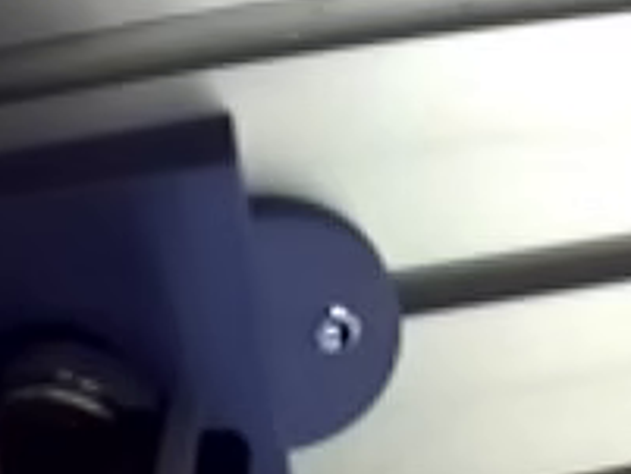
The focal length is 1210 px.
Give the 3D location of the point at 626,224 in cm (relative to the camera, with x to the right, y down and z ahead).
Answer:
(5.5, -0.3, 20.9)

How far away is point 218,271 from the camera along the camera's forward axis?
0.180 meters

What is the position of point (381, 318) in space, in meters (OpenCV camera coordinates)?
(0.011, 0.014, 0.200)

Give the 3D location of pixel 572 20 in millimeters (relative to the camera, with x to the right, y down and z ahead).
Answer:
(43, -36, 195)

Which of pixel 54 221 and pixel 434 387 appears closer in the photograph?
pixel 54 221

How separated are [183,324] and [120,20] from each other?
1.93 inches

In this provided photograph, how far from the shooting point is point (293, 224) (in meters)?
0.195

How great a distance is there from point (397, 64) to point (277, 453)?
6.6 centimetres

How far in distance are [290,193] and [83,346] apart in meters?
0.045

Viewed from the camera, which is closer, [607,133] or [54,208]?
[54,208]

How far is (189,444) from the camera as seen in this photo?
161mm

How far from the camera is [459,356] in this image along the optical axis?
0.712 ft

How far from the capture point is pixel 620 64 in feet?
0.649

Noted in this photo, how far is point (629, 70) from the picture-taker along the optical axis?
0.651 ft

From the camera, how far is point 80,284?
0.178 metres

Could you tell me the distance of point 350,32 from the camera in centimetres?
19.7

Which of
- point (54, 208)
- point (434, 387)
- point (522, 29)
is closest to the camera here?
point (54, 208)

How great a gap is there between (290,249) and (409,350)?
3.4cm

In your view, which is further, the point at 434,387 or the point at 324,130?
the point at 434,387

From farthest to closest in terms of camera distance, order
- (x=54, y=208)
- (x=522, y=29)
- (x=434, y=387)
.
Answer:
(x=434, y=387), (x=522, y=29), (x=54, y=208)

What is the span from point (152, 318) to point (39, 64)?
4.7 centimetres

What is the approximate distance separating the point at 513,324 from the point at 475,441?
0.97 inches

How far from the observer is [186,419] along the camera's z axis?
0.170 m
